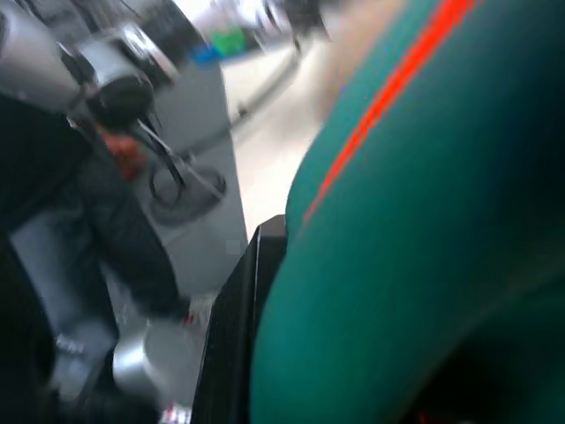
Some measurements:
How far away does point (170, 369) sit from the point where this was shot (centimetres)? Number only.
34.5

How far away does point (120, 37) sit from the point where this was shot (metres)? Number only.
0.312

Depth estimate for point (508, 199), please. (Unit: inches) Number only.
1.9

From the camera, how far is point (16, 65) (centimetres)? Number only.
26.9

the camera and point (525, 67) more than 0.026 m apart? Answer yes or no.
Yes.

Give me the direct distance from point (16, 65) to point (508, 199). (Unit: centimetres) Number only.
34.2

